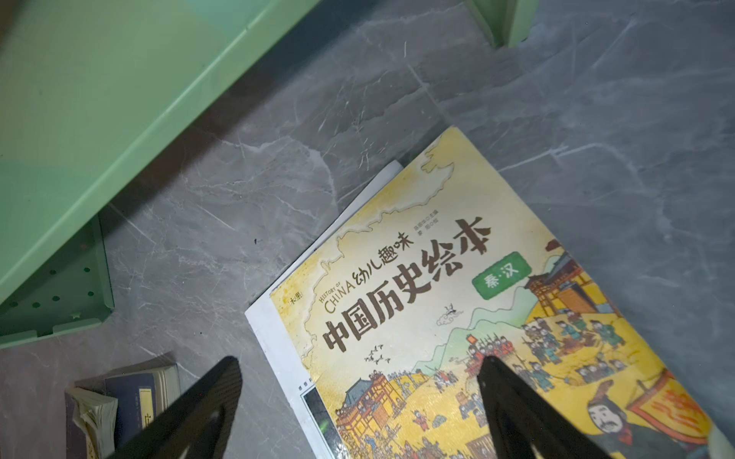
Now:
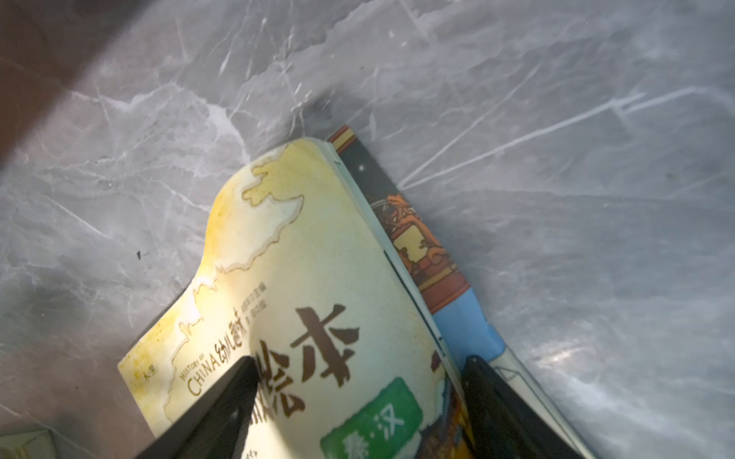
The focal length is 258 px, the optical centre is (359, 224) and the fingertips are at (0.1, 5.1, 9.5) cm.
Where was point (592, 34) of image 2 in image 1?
[537, 113]
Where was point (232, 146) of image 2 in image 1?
[322, 173]
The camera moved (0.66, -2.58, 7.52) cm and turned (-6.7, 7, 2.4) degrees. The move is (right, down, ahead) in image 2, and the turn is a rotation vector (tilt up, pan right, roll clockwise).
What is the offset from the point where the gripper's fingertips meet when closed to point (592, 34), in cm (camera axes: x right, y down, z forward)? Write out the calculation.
Same point in image 1: (537, 113)
Lens distortion: small
Corrected for the turn = (537, 113) rotated by (6.7, -7, -2.4) degrees = (497, 78)
Shift in x = 497 - 592 = -95 px
Pixels from centre = 497 - 359 = 138 px
Depth = (focal length * move right - pixels from centre * move ahead) / shift = (258 * 0.66 - 138 * 7.52) / (-95) = (170.28 - 1037.76) / (-95) = -867.48 / (-95) = 9.1 cm
Right of the camera: about 8.2 cm
Down from the camera: about -6.3 cm
From the fingertips = (right, down, depth) - fingertips = (8.2, -6.3, 9.1) - (0.1, 5.1, 9.5) = (8.1, -11.4, -0.4) cm
Between the fingers? no
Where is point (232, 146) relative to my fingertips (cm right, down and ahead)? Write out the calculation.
Same point in image 1: (322, 173)
Lens distortion: small
Corrected for the turn = (322, 173) rotated by (6.7, -7, -2.4) degrees = (284, 141)
Shift in x = 284 - 232 = 52 px
Pixels from centre = 284 - 359 = -75 px
Depth = (focal length * move right - pixels from centre * move ahead) / shift = (258 * 0.66 - (-75) * 7.52) / 52 = (170.28 - (-564)) / 52 = 734.28 / 52 = 14.1 cm
Right of the camera: about -7.0 cm
Down from the camera: about -4.0 cm
From the fingertips = (right, down, depth) - fingertips = (-7.0, -4.0, 14.1) - (0.1, 5.1, 9.5) = (-7.1, -9.1, 4.6) cm
Between the fingers? no
